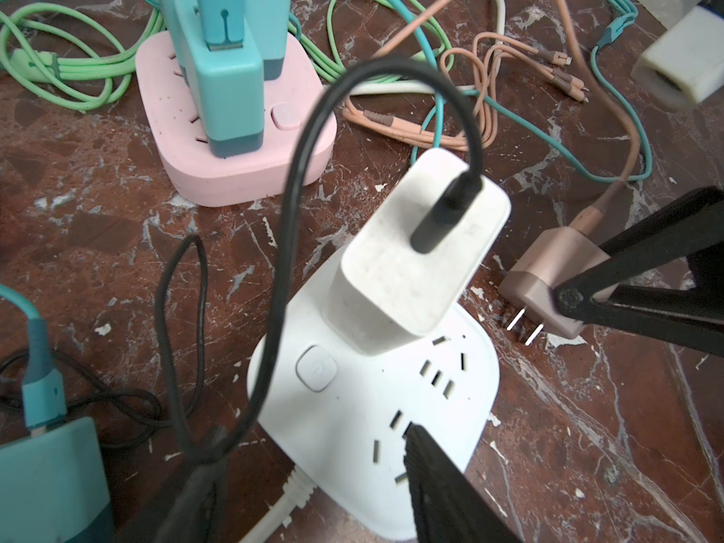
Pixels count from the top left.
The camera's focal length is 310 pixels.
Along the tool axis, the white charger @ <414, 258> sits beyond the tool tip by 1.5 centimeters.
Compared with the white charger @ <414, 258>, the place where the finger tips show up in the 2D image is lower.
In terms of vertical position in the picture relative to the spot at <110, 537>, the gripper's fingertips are further up.
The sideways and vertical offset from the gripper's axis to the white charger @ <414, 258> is 2.8 centimeters right and 5.2 centimeters up.
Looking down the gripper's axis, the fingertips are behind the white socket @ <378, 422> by 2.3 centimeters.
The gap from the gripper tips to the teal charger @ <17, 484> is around 9.7 centimeters.
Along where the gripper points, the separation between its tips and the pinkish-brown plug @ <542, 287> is 8.4 centimeters.
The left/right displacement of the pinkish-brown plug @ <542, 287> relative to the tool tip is 12.6 centimeters right.
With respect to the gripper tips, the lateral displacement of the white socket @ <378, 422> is 2.6 centimeters right.
